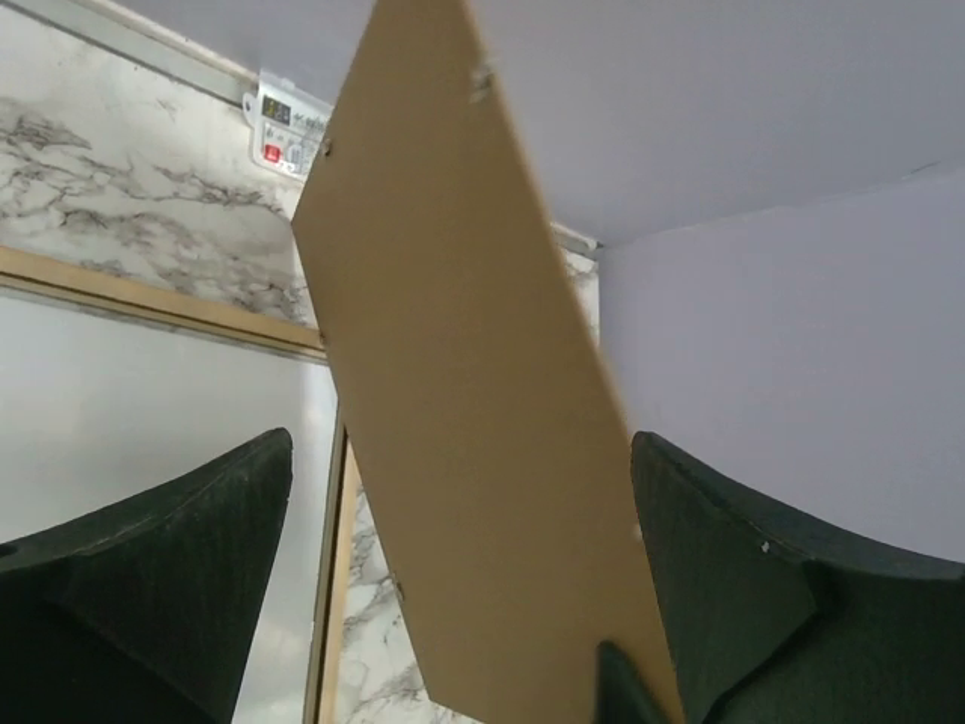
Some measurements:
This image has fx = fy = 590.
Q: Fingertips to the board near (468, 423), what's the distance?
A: about 160 mm
